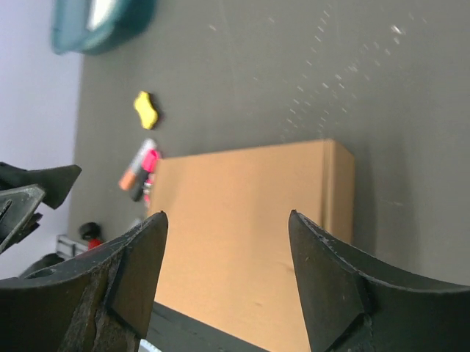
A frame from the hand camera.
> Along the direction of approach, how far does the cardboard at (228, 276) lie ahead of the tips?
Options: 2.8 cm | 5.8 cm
2.8 cm
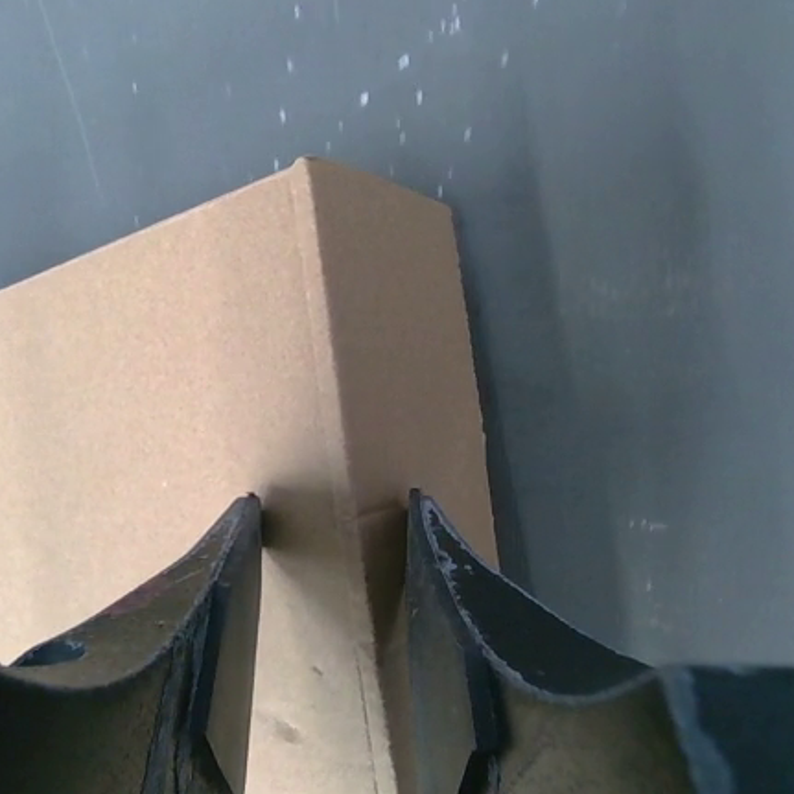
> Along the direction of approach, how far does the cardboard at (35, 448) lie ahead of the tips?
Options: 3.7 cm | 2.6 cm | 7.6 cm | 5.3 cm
3.7 cm
